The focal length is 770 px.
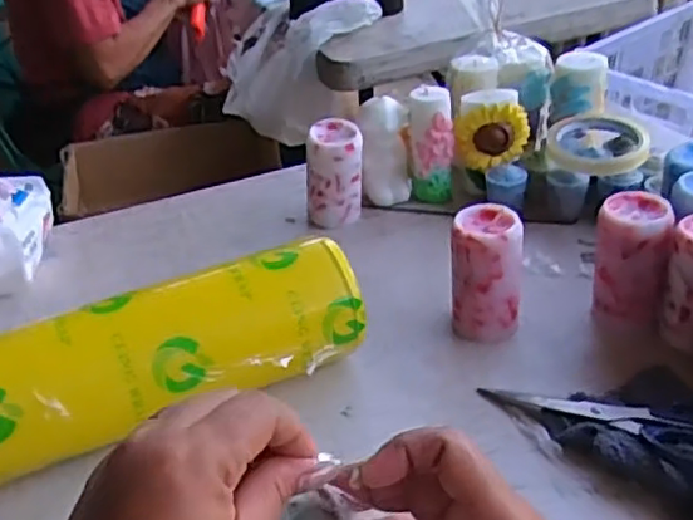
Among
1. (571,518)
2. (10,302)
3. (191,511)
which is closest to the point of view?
(191,511)

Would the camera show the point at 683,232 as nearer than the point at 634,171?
Yes

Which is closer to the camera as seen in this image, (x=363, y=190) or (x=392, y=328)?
(x=392, y=328)

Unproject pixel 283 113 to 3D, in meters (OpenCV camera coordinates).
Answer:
(-0.106, -0.243, 1.285)

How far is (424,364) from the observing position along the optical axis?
1.910ft

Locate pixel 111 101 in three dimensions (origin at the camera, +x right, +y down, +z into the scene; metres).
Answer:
(-0.458, -0.309, 1.492)

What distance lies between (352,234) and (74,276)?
25.9 cm

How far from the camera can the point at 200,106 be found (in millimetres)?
1435

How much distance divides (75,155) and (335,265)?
99.9 centimetres

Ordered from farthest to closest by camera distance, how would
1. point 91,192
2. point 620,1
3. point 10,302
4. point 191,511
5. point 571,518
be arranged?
1. point 91,192
2. point 620,1
3. point 10,302
4. point 571,518
5. point 191,511

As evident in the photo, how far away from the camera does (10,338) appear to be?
0.476 m

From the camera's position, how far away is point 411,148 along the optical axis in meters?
0.767

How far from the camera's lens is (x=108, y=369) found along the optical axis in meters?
0.482

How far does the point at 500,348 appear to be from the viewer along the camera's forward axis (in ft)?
1.962

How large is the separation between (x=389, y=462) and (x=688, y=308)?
0.321m

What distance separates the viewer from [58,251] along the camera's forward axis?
0.737 meters

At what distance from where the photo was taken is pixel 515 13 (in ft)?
4.344

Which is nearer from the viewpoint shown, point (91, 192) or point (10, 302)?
point (10, 302)

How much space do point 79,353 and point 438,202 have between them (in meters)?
0.405

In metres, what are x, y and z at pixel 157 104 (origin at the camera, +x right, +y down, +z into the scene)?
(-0.360, -0.296, 1.466)

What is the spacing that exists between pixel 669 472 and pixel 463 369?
0.540 feet

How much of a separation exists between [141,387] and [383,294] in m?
0.240

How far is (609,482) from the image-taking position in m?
0.465
